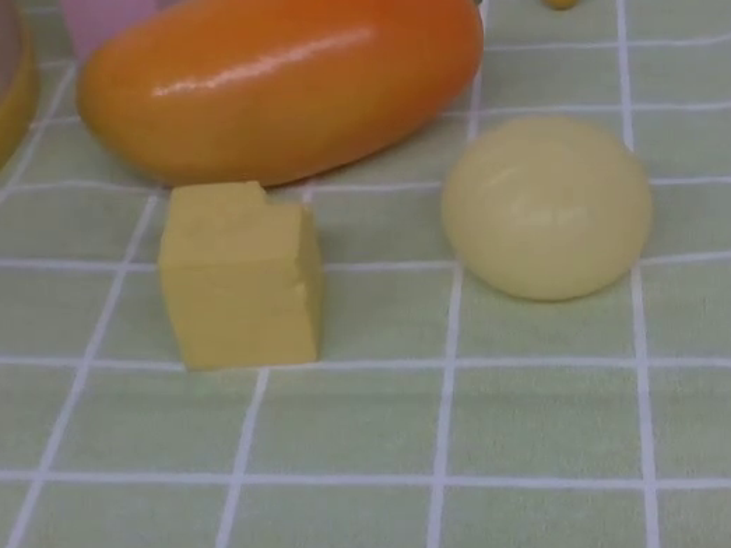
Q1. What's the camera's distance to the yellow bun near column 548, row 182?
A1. 32.2 centimetres from the camera.

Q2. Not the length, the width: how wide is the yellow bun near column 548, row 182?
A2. That'd be about 5.4 centimetres.

